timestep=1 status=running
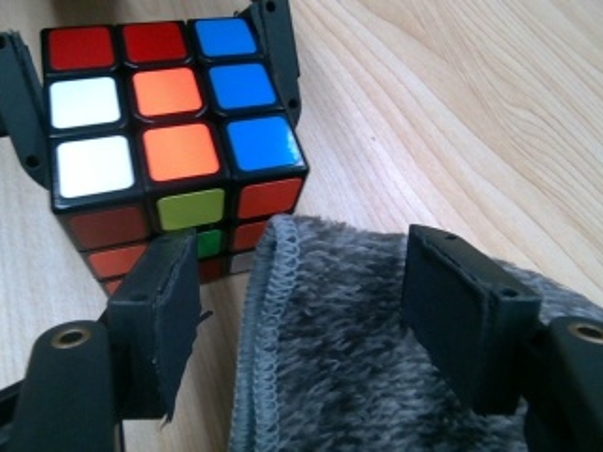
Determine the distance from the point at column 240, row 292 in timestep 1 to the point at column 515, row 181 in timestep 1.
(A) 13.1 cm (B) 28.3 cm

A

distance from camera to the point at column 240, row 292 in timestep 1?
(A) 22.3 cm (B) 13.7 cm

B

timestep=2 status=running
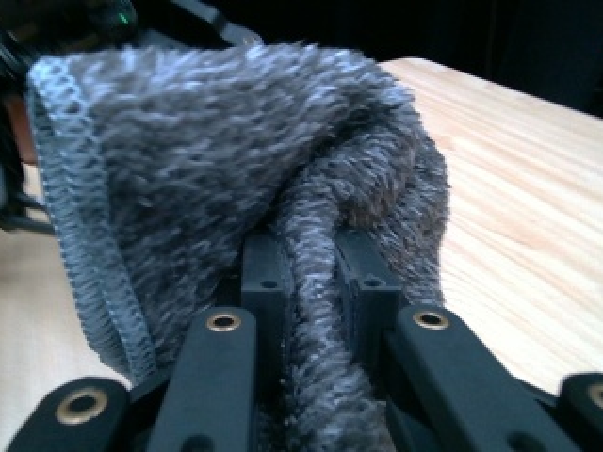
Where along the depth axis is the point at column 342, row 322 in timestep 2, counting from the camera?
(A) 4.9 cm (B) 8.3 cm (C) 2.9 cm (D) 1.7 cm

B

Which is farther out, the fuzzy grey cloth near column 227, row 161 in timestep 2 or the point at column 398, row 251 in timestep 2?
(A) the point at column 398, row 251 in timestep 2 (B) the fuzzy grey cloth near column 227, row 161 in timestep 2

A

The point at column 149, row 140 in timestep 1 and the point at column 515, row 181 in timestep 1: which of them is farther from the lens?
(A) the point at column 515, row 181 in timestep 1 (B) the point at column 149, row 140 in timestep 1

A

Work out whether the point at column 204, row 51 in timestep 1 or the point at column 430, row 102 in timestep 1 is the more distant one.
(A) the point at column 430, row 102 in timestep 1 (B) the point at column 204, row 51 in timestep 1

A

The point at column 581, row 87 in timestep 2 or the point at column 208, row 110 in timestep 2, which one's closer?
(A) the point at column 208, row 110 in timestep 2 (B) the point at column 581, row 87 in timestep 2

A

